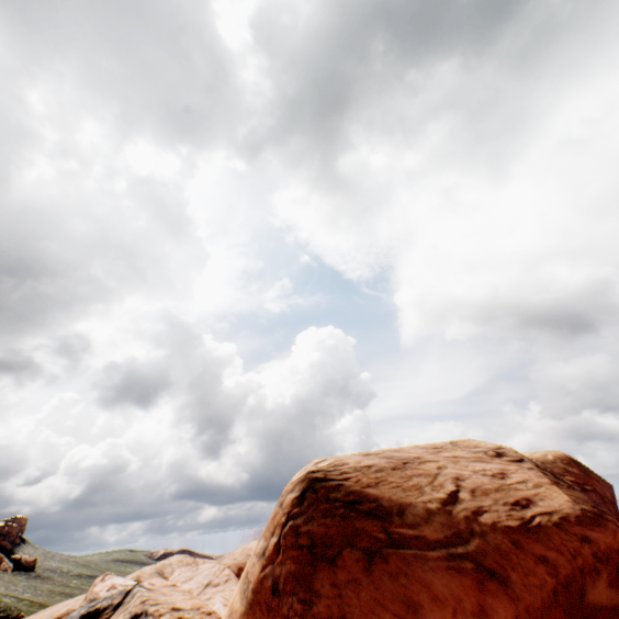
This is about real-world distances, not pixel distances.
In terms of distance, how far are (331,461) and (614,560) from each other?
23.6 ft

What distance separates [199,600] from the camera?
56.3 ft

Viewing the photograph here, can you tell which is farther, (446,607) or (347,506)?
(347,506)

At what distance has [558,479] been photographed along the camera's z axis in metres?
11.1

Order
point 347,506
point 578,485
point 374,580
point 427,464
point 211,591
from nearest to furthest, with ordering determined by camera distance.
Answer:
point 374,580 → point 347,506 → point 427,464 → point 578,485 → point 211,591

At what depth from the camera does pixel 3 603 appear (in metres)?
34.5

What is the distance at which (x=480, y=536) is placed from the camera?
26.0ft

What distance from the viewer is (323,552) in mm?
8237

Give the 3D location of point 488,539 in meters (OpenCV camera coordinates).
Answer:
(4.14, 5.45, 7.84)

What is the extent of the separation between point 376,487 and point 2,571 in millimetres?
112151

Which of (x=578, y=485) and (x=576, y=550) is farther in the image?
(x=578, y=485)

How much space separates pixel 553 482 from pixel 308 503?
24.5ft

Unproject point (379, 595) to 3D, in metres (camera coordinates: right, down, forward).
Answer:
(1.49, 6.17, 7.28)

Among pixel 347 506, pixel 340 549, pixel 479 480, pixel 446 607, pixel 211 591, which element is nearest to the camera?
pixel 446 607

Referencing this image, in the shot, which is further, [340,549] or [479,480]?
[479,480]

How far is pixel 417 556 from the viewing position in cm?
762

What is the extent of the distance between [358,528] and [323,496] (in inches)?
48.3

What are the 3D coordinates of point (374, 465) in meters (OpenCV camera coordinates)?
(2.03, 5.02, 10.63)

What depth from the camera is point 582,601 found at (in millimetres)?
7320

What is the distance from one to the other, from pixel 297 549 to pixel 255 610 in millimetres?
1881

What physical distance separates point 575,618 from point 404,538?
12.6ft

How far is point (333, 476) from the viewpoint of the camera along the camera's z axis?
32.2 feet

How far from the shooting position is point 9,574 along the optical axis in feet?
257
